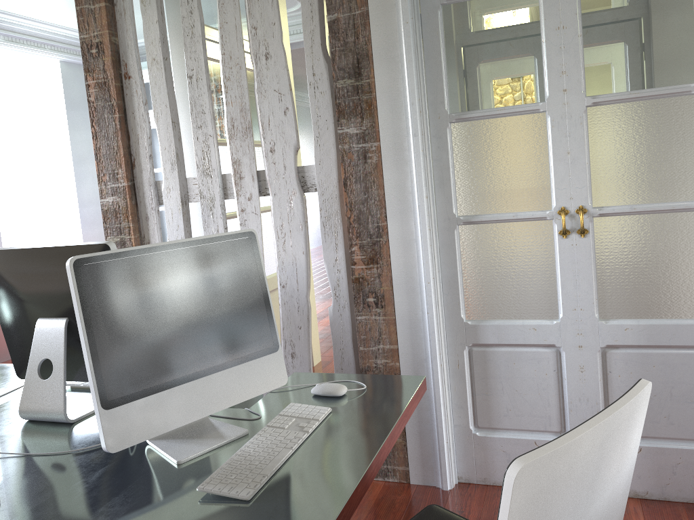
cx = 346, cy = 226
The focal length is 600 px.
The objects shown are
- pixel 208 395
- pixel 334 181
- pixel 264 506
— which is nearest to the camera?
pixel 264 506

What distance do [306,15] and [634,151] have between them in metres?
1.41

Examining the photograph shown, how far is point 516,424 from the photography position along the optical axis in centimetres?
244

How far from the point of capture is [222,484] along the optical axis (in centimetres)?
119

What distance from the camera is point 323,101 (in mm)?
2556

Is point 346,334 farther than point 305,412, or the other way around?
point 346,334

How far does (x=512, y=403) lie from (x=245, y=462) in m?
1.48

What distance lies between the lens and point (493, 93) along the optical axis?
2.34m

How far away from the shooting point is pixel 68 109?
619 cm

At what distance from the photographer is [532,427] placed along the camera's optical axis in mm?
2422

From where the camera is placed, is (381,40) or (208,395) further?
(381,40)

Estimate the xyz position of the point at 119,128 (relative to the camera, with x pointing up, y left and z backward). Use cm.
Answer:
(47, 109, -288)

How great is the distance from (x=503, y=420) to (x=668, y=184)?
3.68 feet

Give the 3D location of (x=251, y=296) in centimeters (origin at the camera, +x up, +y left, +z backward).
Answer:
(-18, 24, -154)

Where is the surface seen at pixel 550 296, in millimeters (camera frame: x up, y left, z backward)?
(-275, -796, -2345)

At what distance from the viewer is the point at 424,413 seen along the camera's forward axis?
2.51 m

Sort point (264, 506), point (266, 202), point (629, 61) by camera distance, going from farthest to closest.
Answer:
1. point (266, 202)
2. point (629, 61)
3. point (264, 506)

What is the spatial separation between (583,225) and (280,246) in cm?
127

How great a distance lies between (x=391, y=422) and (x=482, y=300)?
3.63ft

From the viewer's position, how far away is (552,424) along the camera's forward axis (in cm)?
239

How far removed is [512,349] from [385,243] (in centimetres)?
66

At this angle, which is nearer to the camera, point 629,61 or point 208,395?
point 208,395

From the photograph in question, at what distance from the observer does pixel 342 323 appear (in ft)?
8.67
